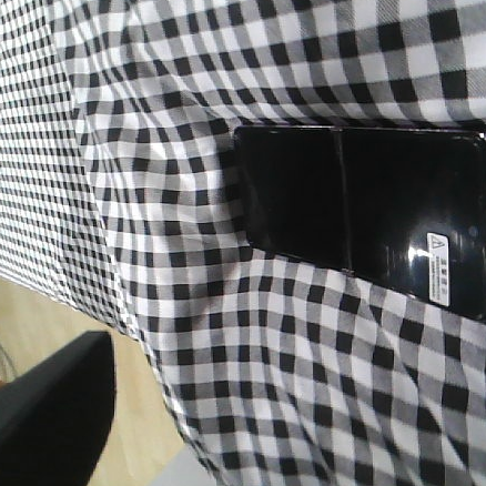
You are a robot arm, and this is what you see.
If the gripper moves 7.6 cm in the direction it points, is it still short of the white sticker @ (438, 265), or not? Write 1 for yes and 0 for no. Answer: 1
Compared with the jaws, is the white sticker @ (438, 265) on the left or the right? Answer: right
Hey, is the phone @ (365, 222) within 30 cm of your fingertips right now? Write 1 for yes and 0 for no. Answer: 1
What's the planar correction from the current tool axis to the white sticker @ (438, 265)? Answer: right 5.6 cm, down 2.2 cm
